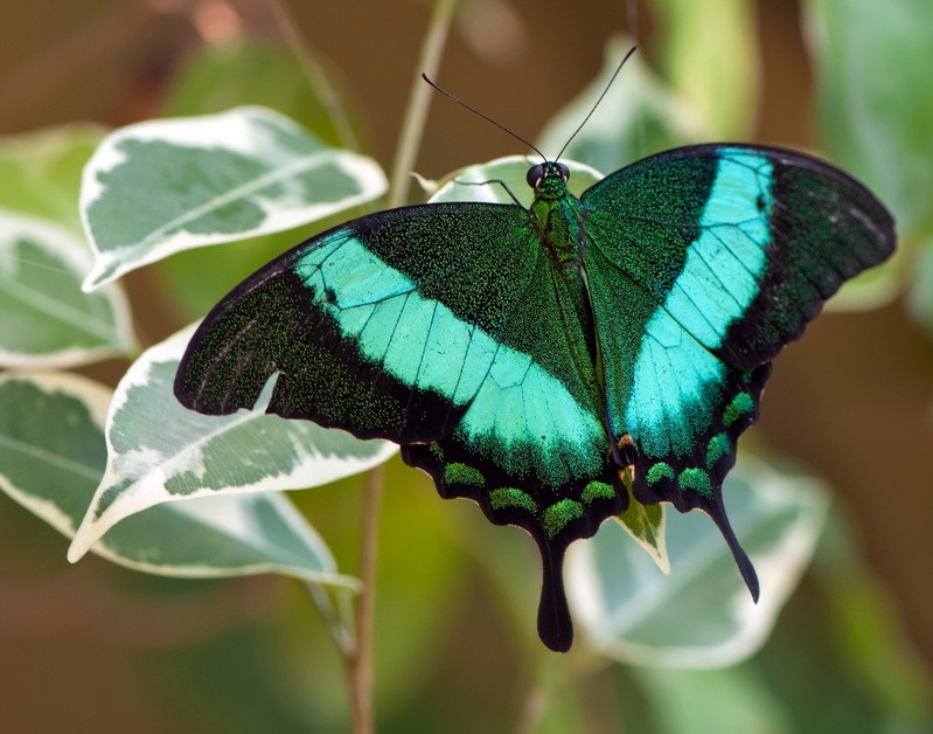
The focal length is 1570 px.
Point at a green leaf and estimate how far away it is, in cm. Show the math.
Pixel: (204, 448)
Opposite edges: (109, 450), (394, 445)
Size in pixels = √((394 - 109)² + (450 - 445)²) = 285 px
Physical size ≈ 3.4 cm
Distance from the camera = focal length · physical size / size in pixels = 1570 · 3.4 / 285 = 18.7 cm
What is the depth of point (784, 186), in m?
0.204
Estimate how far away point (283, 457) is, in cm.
19.5
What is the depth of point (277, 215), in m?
0.206
